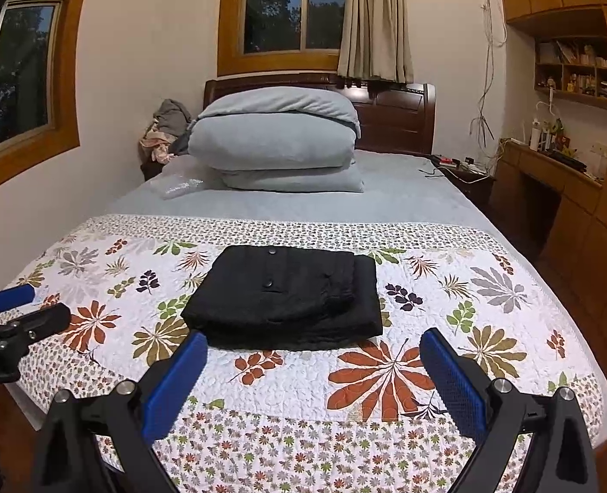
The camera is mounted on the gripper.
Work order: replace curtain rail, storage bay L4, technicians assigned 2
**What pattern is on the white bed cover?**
It has a pattern of colorful leaves.

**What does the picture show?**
A bedroom seen from a robot's camera, with gripper arms in front of a bed that has a folded black garment lying on it.

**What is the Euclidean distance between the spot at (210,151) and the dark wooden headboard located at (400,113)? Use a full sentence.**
The distance separating the spot at (210,151) and the dark wooden headboard located at (400,113) is roughly 146.4 centimeters.

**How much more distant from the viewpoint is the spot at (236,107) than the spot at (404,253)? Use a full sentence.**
Along the optical axis, the spot at (236,107) is offset behind the spot at (404,253) by 34.7 centimeters.

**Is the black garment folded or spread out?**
It is folded into a compact bundle.

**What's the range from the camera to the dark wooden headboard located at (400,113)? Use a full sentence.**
From where the picture was taken, the dark wooden headboard located at (400,113) is about 173.0 centimeters away.

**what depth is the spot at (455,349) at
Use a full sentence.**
Relative to the camera, the spot at (455,349) sits at a depth of 38.1 centimeters.

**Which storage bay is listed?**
The storage bay listed is L4.

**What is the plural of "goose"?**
Geese

